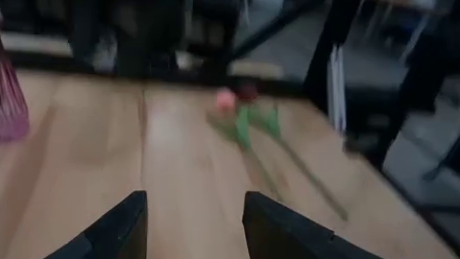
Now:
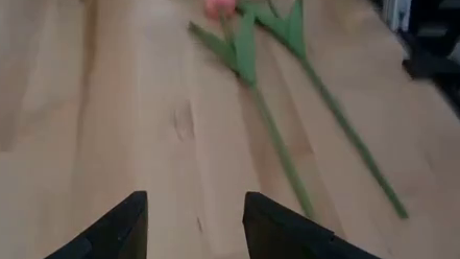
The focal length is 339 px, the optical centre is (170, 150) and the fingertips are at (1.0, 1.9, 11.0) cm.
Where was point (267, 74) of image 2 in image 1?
[257, 144]
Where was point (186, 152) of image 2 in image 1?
[208, 181]
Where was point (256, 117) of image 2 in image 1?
[252, 165]
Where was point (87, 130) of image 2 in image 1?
[147, 163]
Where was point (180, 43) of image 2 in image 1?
[201, 125]
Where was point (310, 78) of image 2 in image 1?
[284, 148]
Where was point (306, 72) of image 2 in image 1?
[281, 145]
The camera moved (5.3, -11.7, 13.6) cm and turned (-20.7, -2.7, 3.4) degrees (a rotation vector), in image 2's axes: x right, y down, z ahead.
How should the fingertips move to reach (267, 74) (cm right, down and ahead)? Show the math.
In image 1: (257, 144)
Lens distortion: small
Without the rotation = (257, 144) rotated by (20.7, 2.7, -3.4) degrees = (278, 8)
Parallax in y = 8 − 74 = -66 px
Pixels from centre = 8 − 150 = -142 px
Depth = (focal length × move down − pixels from centre × move ahead) ÷ parallax = (339 × (-11.7) − (-142) × 13.6) ÷ (-66) = (-3966.3 − (-1931.2)) ÷ (-66) = -2035.1 ÷ (-66) = 30.8 cm
Right of the camera = (x − centre x) × depth ÷ focal length = (267 − 170) × 30.8 ÷ 339 = 8.8 cm
Down from the camera = (y − centre y) × depth ÷ focal length = (74 − 150) × 30.8 ÷ 339 = -6.9 cm
Offset = (right, down, depth) − fingertips = (8.8, -6.9, 30.8) − (1.0, 1.9, 11.0) = (7.8, -8.8, 19.8) cm
Between the fingers? no
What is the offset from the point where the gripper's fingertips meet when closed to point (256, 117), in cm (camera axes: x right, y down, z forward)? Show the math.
In image 1: (252, 165)
Lens distortion: small
Without the rotation = (252, 165) rotated by (20.7, 2.7, -3.4) degrees = (271, 32)
Parallax in y = 32 − 117 = -85 px
Pixels from centre = 32 − 150 = -118 px
Depth = (focal length × move down − pixels from centre × move ahead) ÷ parallax = (339 × (-11.7) − (-118) × 13.6) ÷ (-85) = (-3966.3 − (-1604.8)) ÷ (-85) = -2361.5 ÷ (-85) = 27.8 cm
Right of the camera = (x − centre x) × depth ÷ focal length = (256 − 170) × 27.8 ÷ 339 = 7.1 cm
Down from the camera = (y − centre y) × depth ÷ focal length = (117 − 150) × 27.8 ÷ 339 = -2.7 cm
Offset = (right, down, depth) − fingertips = (7.1, -2.7, 27.8) − (1.0, 1.9, 11.0) = (6.1, -4.6, 16.8) cm
Between the fingers? no
